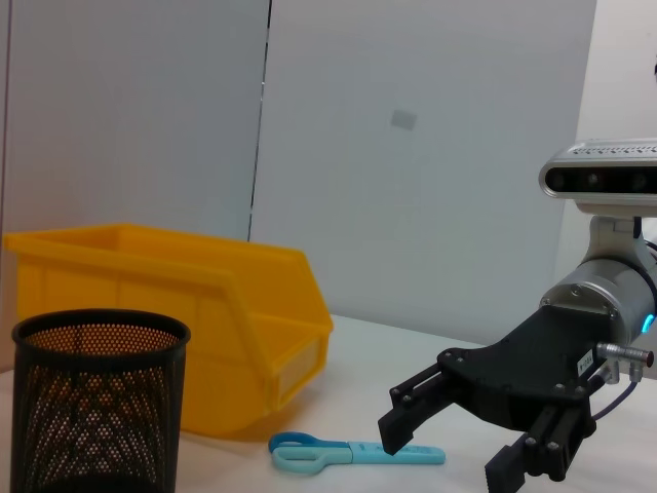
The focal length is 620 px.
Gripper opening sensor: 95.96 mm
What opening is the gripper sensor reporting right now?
95.96 mm
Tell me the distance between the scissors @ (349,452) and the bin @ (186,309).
14.6 cm.
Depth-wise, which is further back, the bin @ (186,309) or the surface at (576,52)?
The surface at (576,52).
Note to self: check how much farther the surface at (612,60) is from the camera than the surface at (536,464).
149.9 cm.
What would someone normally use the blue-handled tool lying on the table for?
Cutting things like paper
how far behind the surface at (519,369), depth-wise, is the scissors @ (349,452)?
8.7 cm.
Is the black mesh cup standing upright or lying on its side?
Standing upright
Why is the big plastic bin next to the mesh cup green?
The big plastic bin is actually yellow-orange, not green.
